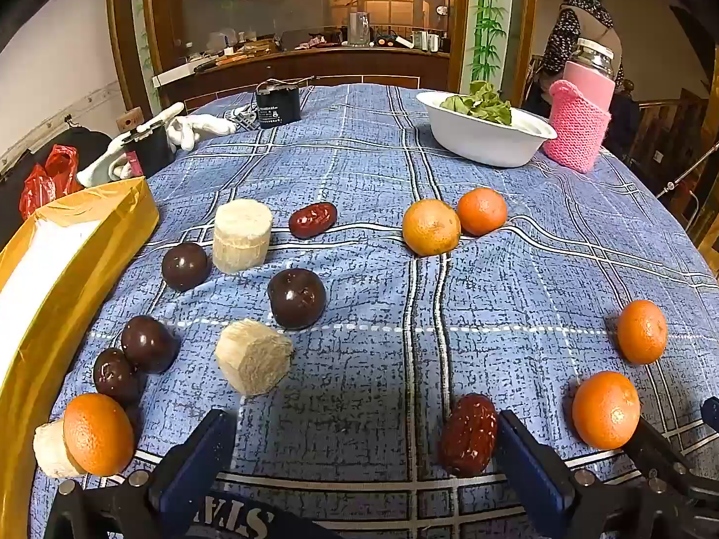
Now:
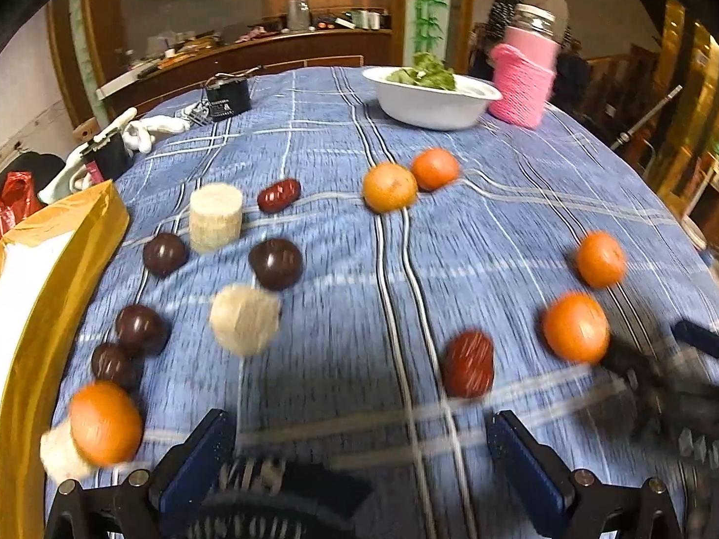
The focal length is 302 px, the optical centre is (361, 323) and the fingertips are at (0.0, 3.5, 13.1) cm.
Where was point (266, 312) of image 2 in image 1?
[277, 353]
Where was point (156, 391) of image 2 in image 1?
[155, 410]
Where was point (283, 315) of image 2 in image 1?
[296, 357]
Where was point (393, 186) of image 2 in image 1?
[435, 226]
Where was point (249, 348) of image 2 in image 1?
[253, 388]
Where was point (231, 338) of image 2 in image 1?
[236, 374]
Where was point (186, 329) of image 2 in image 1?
[195, 350]
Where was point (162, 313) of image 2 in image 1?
[172, 329]
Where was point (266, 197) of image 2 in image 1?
[298, 220]
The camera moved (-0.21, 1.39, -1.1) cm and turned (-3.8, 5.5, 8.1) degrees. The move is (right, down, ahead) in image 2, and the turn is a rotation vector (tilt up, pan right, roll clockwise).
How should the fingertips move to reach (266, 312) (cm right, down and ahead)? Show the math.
Match in image 1: (277, 353)
Lens distortion: small
With the camera's turn undone = (277, 353) rotated by (3.8, -5.5, -8.1) degrees = (249, 347)
Disparity in y = 347 − 312 = 35 px
Pixels from centre = 347 − 323 = 24 px
Depth = (focal length × move down − pixels from centre × move ahead) / disparity = (302 × 1.39 − 24 × (-1.1)) / 35 = (419.78 − (-26.4)) / 35 = 446.18 / 35 = 12.7 cm
Right of the camera = (x − centre x) × depth / focal length = (266 − 361) × 12.7 / 302 = -4.0 cm
Down from the camera = (y − centre y) × depth / focal length = (312 − 323) × 12.7 / 302 = -0.5 cm
From the fingertips = (right, down, depth) − fingertips = (-4.0, -0.5, 12.7) − (0.0, 3.5, 13.1) = (-4.0, -4.0, -0.4) cm
Between the fingers? no
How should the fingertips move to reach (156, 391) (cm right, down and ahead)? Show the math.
Match in image 1: (155, 410)
Lens distortion: too large to triangulate
Depth ≈ 11.2 cm
Right of the camera ≈ -9.3 cm
Down from the camera ≈ 3.1 cm
From the fingertips = (right, down, depth) − fingertips = (-9.3, 3.1, 11.2) − (0.0, 3.5, 13.1) = (-9.3, -0.4, -1.9) cm
Between the fingers? no
